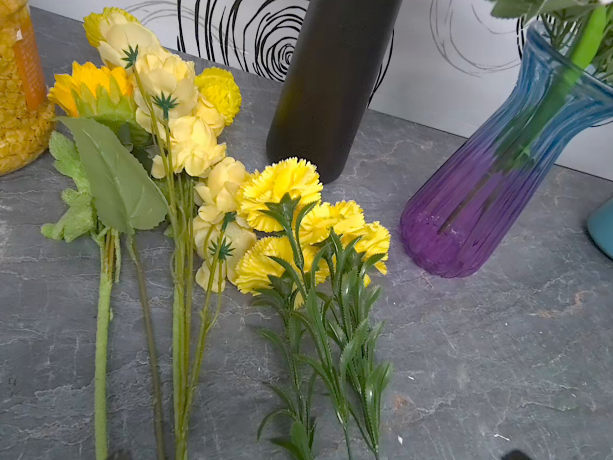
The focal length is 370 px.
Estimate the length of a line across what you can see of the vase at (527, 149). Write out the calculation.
True size ≈ 21.1 cm
Edges: (440, 275), (582, 70)
Size in the image = √((582 - 440)² + (275 - 70)²) = 249 px
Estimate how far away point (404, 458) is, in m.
0.29
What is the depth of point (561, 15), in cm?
23.1
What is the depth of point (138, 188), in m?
0.29
